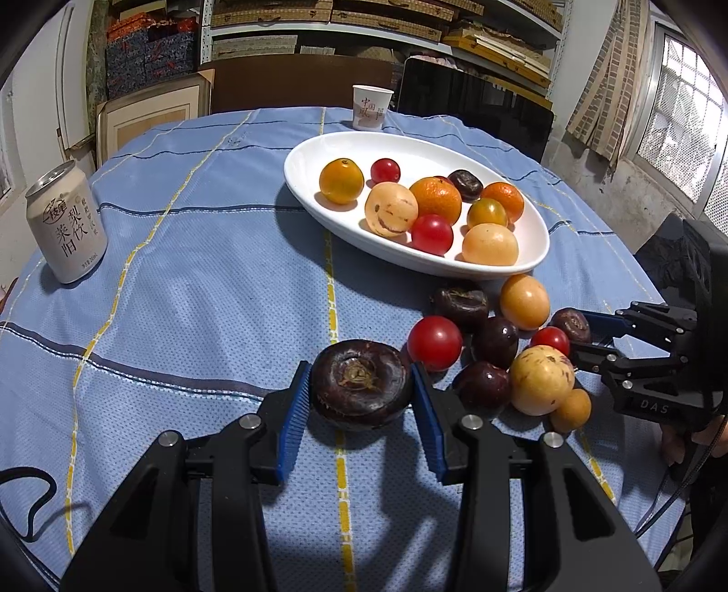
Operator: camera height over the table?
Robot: 0.129 m
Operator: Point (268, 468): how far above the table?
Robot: 0.051 m
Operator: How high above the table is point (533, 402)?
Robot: 0.022 m
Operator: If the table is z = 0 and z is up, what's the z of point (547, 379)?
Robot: 0.034 m
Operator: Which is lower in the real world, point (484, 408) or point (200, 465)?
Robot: Point (484, 408)
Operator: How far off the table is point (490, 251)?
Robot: 0.033 m
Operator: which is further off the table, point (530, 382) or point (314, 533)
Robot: Point (530, 382)
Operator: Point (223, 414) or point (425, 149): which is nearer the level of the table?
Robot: Point (223, 414)
